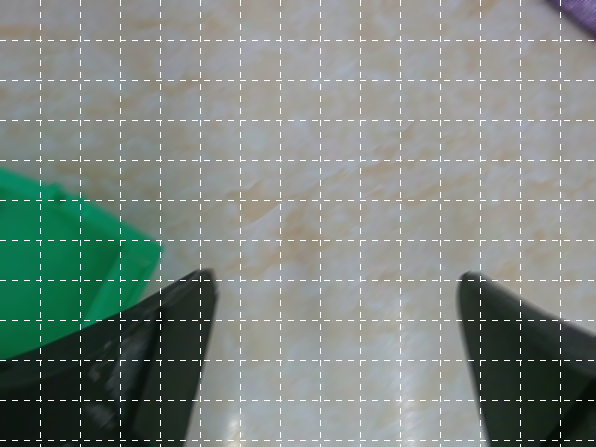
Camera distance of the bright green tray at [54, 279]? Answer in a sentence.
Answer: Its depth is about 33.0 cm.
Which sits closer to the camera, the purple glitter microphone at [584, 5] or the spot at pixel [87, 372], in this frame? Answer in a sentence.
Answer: It looks like the spot at pixel [87, 372] is nearer.
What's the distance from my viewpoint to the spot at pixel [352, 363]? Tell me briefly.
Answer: 35.4 cm, roughly.
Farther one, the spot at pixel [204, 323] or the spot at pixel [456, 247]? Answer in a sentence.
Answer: It's the spot at pixel [456, 247].
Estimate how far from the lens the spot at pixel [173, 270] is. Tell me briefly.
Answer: 34.5 cm from the camera.
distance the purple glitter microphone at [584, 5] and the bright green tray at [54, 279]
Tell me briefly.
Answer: Just about 54.2 cm.
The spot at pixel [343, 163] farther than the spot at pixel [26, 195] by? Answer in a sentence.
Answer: The spot at pixel [343, 163] sits 12.2 cm further back.
